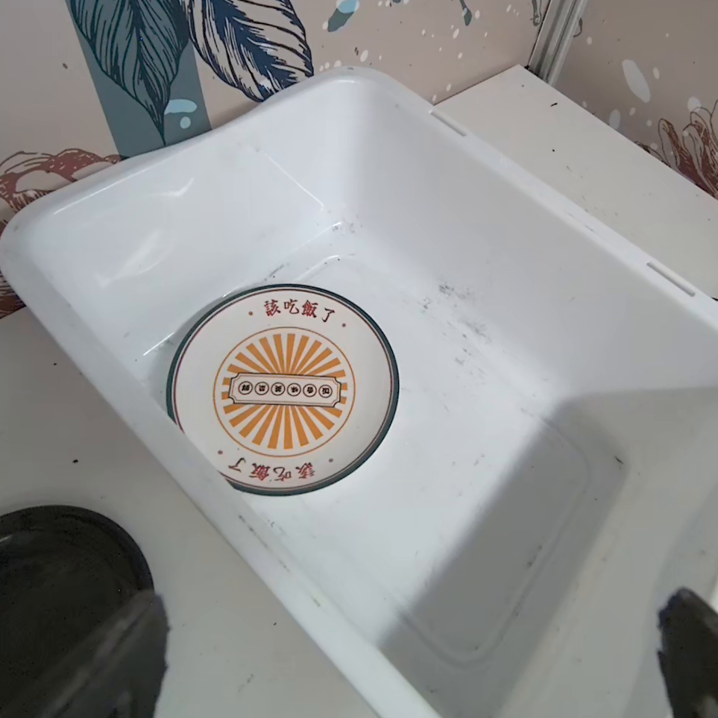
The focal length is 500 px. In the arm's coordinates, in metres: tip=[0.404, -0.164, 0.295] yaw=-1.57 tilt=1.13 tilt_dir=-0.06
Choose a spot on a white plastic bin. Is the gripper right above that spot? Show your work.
White plastic bin: pixel (572, 474)
Spot straight below the gripper: (357, 684)
Error right in the picture ~ 0.181 m
Error up in the picture ~ 0.150 m
Picture right, in the arm's axes = (cos(yaw), sin(yaw)) = (cos(-1.57), sin(-1.57)) = (0.001, -1.000)
Picture up, in the arm's axes = (-sin(yaw), cos(yaw)) = (1.000, 0.001)
Move = error right * picture right + error up * picture up = 0.181 * (0.001, -1.000) + 0.150 * (1.000, 0.001) = (0.150, -0.181) m
New position = tip + move = (0.404, -0.164) + (0.150, -0.181) = (0.554, -0.345) m
Distance to move = sqrt(0.150**2 + (-0.181)**2) = 0.235 m
Lined up (within 0.02 m)? 0.235 >= 0.02, so no
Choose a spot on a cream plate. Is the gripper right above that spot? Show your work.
Cream plate: pixel (283, 384)
Spot straight below the gripper: (357, 684)
Error right in the picture ~ -0.063 m
Error up in the picture ~ 0.199 m
Picture right, in the arm's axes = (cos(yaw), sin(yaw)) = (cos(-1.57), sin(-1.57)) = (0.001, -1.000)
Picture up, in the arm's axes = (-sin(yaw), cos(yaw)) = (1.000, 0.001)
Move = error right * picture right + error up * picture up = -0.063 * (0.001, -1.000) + 0.199 * (1.000, 0.001) = (0.199, 0.063) m
New position = tip + move = (0.404, -0.164) + (0.199, 0.063) = (0.603, -0.101) m
Distance to move = sqrt(0.199**2 + 0.063**2) = 0.209 m
Lined up (within 0.02 m)? 0.209 >= 0.02, so no
